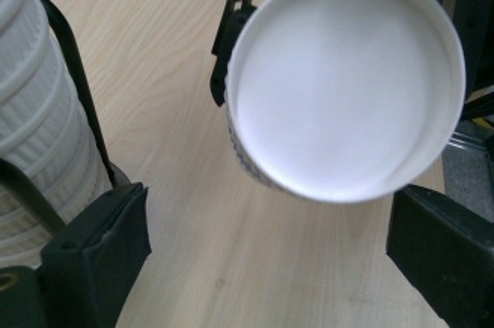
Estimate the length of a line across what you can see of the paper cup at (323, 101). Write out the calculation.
Physical size ≈ 5.7 cm
Endpoints: (226, 101), (463, 101)
Size in the image = 463 - 226 = 237 px
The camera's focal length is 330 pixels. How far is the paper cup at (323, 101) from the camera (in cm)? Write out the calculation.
Depth = focal length · physical size / size in the image = 330 · 5.7 / 237 = 7.9 cm
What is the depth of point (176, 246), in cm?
20.4
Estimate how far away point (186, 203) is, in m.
0.221
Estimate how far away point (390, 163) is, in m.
0.086
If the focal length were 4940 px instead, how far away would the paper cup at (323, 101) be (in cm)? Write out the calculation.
Depth = focal length · physical size / size in the image = 4940 · 5.7 / 237 = 118.8 cm
